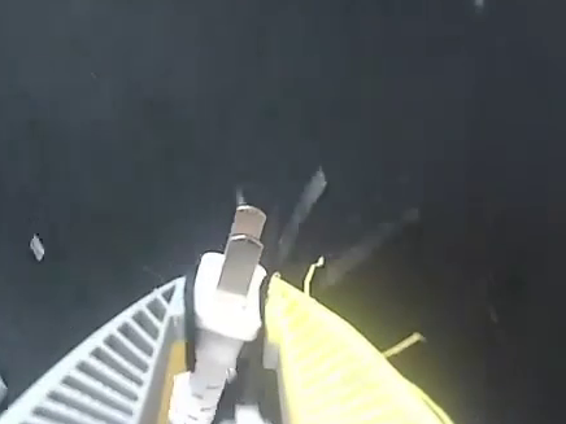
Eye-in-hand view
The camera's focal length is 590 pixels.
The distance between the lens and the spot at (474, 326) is 0.32 m.
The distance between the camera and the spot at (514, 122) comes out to 0.35 m.
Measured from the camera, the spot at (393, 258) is 0.33 m away.
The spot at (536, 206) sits 0.34 m from the camera.
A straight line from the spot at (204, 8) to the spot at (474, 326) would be 0.24 m long.
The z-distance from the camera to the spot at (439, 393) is 0.31 m.
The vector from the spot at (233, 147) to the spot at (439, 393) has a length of 0.17 m.
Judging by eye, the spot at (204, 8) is 0.35 m from the camera.
